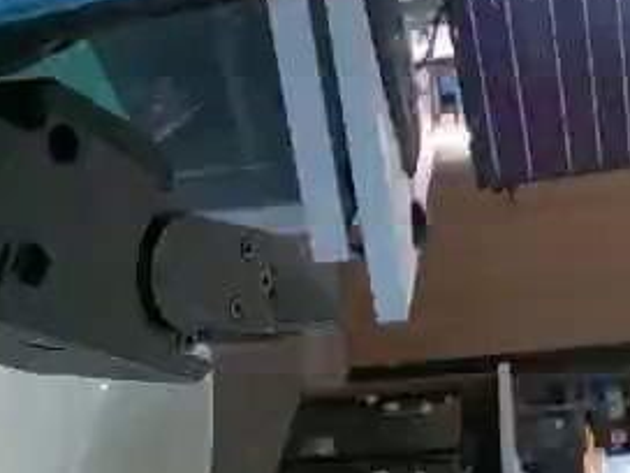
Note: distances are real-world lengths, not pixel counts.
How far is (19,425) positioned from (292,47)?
3.442 ft

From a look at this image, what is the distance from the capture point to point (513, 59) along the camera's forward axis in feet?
4.642

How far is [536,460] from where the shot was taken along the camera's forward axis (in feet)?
9.746

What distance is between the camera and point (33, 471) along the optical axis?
405 mm

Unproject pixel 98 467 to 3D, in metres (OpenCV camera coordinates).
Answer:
(-0.098, 0.105, 0.443)

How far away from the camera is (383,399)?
324.5cm

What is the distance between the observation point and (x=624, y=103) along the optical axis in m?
1.437

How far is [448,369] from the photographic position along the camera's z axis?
140.04 inches

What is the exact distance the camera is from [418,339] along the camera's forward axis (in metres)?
3.645

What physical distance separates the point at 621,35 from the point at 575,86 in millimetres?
110

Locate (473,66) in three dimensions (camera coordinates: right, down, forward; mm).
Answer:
(255, -273, 1427)

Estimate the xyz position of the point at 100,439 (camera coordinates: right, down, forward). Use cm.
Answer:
(-9.9, 9.4, 44.9)

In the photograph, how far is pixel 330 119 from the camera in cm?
143.2

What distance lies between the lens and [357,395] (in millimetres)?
3272
